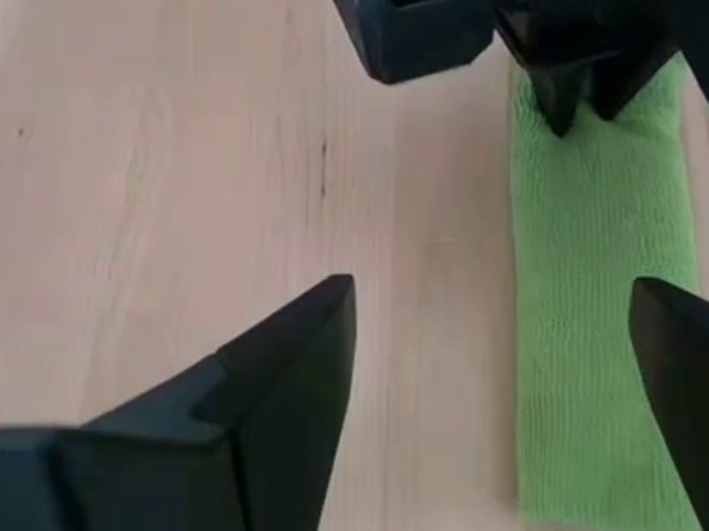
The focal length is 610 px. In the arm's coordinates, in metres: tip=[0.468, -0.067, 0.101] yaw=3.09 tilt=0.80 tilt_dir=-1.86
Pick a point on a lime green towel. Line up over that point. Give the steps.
Lime green towel: pixel (603, 306)
Going straight down, the gripper lands at: (378, 393)
Error right in the image ≈ 0.079 m
Error up in the image ≈ 0.032 m
Image right, in the arm's axes = (cos(yaw), sin(yaw)) = (cos(3.09), sin(3.09)) = (-0.999, 0.052)
Image up, in the arm's axes = (-sin(yaw), cos(yaw)) = (-0.052, -0.999)
Move = error right × image right + error up × image up = 0.079 × (-0.999, 0.052) + 0.032 × (-0.052, -0.999) = (-0.081, -0.028) m
New position = tip + move = (0.468, -0.067) + (-0.081, -0.028) = (0.387, -0.095) m
Distance to move = √((-0.081)² + (-0.028)²) = 0.086 m
Lined up to begin with (within 0.02 m)? 0.086 ≥ 0.02, so no
